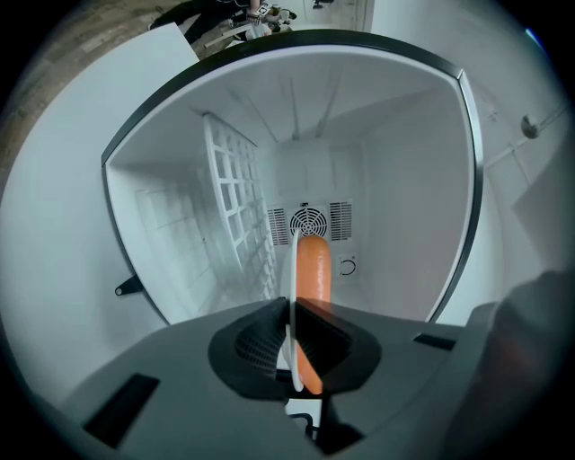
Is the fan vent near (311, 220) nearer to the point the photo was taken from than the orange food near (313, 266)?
no
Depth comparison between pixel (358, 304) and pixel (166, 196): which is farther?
pixel (358, 304)
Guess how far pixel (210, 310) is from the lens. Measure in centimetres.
27.9 centimetres
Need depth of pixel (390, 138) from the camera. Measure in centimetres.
15.2 centimetres
